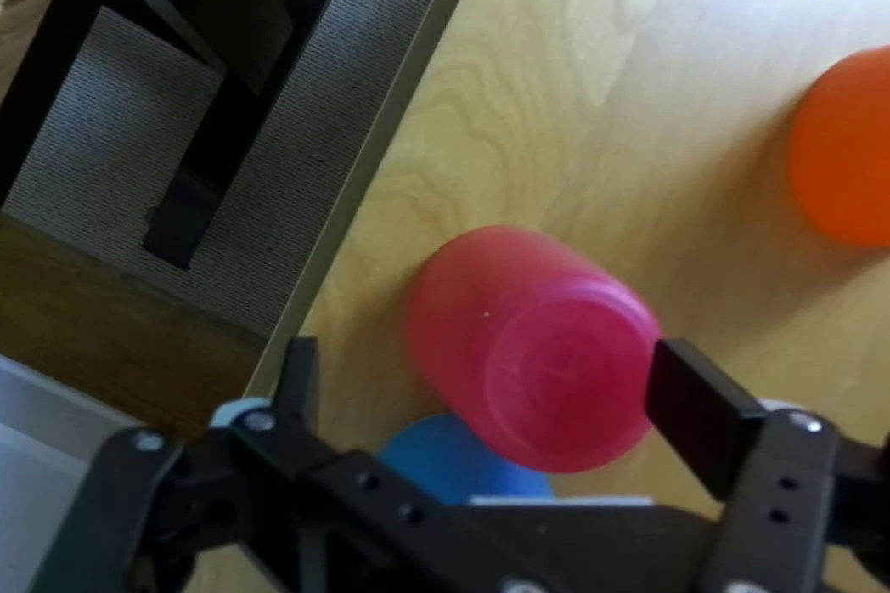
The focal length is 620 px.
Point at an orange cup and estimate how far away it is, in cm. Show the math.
Pixel: (856, 151)
Edge pixels: (841, 59), (841, 245)
Apparent size = 245 − 59 = 186 px
Physical size ≈ 6.8 cm
Depth = focal length × physical size ÷ apparent size = 620 × 6.8 ÷ 186 = 22.7 cm
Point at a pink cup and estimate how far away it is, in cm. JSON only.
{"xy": [571, 371], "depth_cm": 16.2}
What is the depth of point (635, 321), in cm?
16.0
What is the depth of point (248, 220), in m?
0.999
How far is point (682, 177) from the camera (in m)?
0.239
